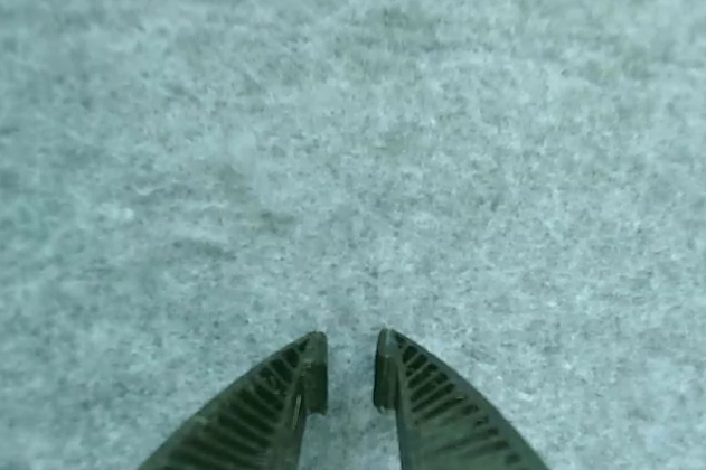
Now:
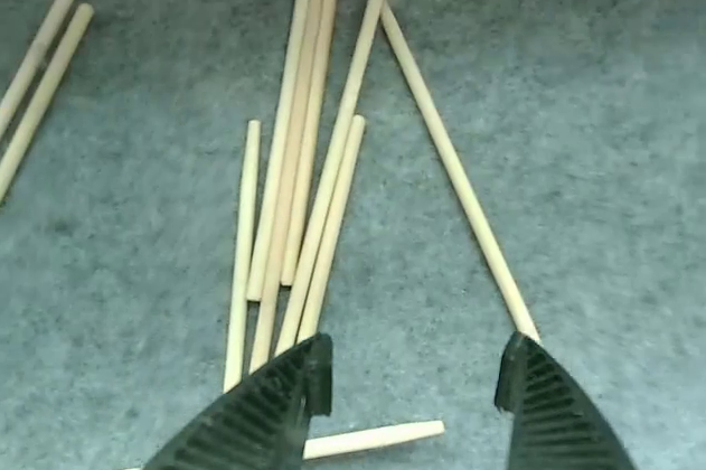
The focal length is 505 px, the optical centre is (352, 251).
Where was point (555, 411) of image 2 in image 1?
on the gripper
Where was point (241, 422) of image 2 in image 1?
on the gripper
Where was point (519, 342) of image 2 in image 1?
on the gripper
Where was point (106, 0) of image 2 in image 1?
out of view
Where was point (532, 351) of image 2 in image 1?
on the gripper
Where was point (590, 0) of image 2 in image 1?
out of view
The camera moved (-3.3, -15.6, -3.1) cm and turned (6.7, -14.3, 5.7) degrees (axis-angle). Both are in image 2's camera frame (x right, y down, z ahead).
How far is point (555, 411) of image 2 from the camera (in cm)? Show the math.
In image 1: it moves with the camera, so can't triangulate
Depth by eye ≈ 9.7 cm
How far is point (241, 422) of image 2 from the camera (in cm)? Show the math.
In image 1: it moves with the camera, so can't triangulate
Depth by eye ≈ 9.6 cm
